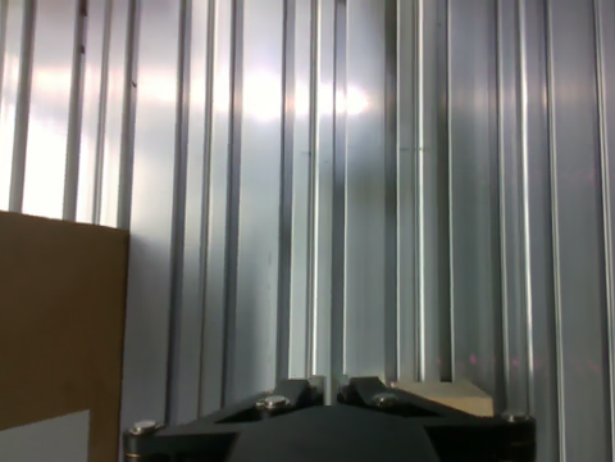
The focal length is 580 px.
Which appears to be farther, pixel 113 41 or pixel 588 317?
pixel 113 41

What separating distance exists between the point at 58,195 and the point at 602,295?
41.1cm

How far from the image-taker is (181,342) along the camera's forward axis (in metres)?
0.430

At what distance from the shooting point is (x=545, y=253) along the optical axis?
42.3 cm

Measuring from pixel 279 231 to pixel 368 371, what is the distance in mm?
122

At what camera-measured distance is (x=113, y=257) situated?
1.403ft

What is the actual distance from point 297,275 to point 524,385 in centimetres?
18.3

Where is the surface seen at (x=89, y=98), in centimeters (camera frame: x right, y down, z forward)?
(-16.6, -10.1, 45.3)

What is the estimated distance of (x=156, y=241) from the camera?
440 mm

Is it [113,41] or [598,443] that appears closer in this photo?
[598,443]

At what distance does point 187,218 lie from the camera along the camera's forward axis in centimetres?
43.9

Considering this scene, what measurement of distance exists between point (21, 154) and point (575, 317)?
431 mm

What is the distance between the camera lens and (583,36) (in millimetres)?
438

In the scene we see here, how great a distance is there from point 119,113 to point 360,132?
0.184 metres

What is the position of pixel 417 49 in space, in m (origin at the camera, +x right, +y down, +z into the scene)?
(0.085, -0.141, 0.445)

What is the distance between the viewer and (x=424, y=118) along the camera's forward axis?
1.439ft

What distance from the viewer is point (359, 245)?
16.98 inches

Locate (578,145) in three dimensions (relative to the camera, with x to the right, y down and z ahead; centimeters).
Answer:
(20.6, -6.5, 43.0)

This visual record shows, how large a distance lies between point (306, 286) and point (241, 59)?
7.16 inches

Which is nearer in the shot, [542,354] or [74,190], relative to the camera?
[542,354]

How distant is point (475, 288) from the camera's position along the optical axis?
0.423m
